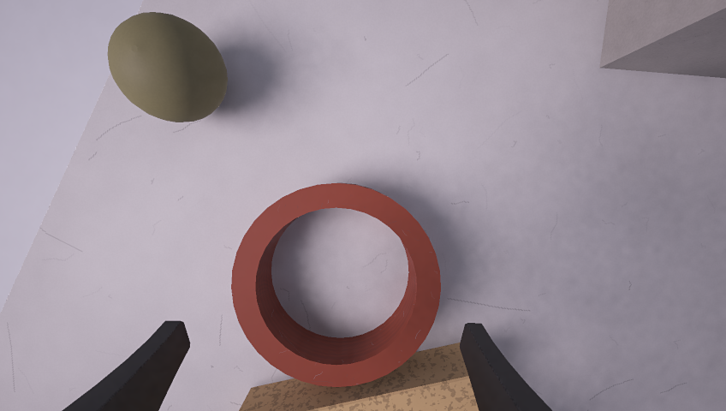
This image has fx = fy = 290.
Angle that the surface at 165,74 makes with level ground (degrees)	35 deg
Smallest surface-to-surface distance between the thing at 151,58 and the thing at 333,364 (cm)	5.1cm
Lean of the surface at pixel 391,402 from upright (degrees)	90 deg
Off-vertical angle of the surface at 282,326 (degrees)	0 deg
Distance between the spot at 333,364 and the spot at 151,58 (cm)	15.0cm
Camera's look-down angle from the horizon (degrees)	85 deg
